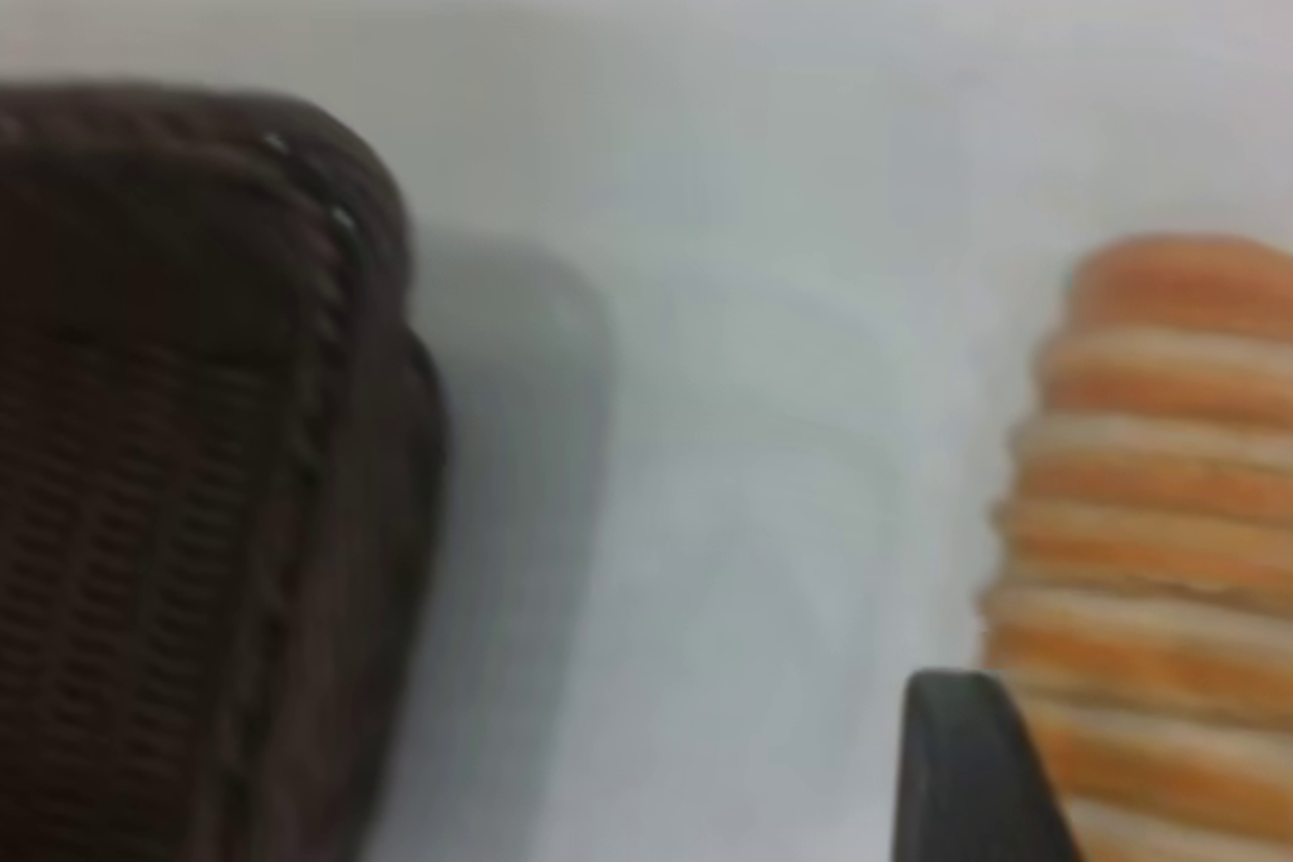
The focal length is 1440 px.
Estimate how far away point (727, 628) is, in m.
0.302
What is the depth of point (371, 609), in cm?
28.5
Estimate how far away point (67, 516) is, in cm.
34.9
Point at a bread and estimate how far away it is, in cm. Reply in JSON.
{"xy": [1116, 461], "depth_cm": 24.3}
